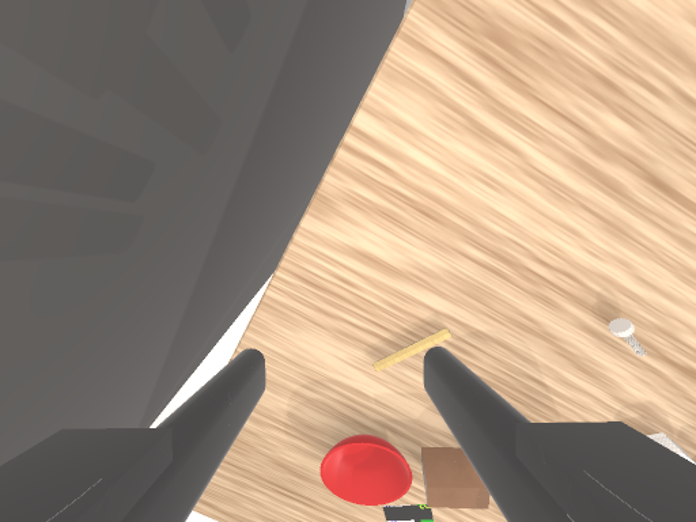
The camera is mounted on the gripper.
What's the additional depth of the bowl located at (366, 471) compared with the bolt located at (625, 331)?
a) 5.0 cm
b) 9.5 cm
b
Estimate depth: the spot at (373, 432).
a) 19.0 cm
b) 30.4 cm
b
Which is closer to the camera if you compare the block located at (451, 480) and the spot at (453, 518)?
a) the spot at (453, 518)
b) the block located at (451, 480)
b
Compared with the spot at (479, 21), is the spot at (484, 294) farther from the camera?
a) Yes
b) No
a
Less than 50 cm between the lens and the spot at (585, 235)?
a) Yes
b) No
a
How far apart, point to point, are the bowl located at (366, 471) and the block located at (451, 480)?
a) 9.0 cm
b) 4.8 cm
a
